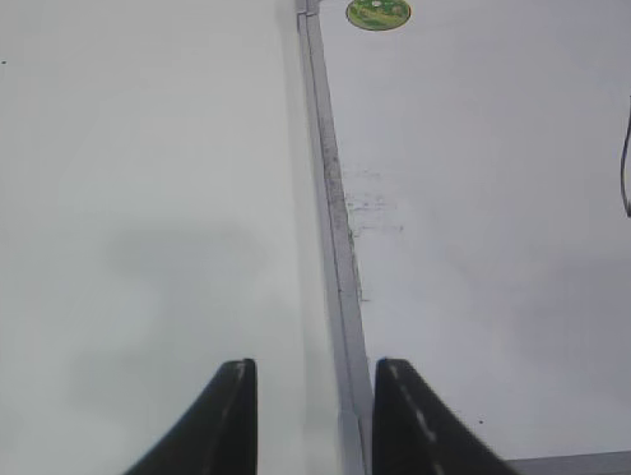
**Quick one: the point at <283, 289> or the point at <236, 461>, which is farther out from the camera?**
the point at <283, 289>

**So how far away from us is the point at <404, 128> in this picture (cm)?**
about 44.9 cm

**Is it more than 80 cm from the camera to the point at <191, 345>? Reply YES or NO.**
NO

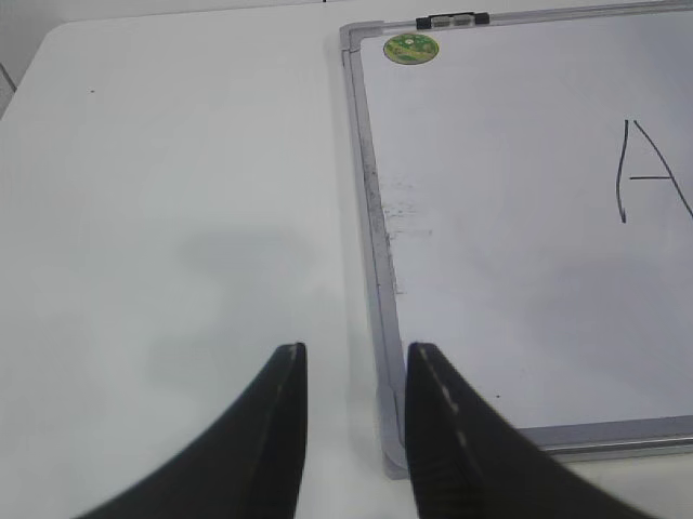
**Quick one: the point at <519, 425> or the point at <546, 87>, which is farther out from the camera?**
the point at <546, 87>

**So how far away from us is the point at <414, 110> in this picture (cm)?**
about 47.9 cm

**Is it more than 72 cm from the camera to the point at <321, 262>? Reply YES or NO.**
NO

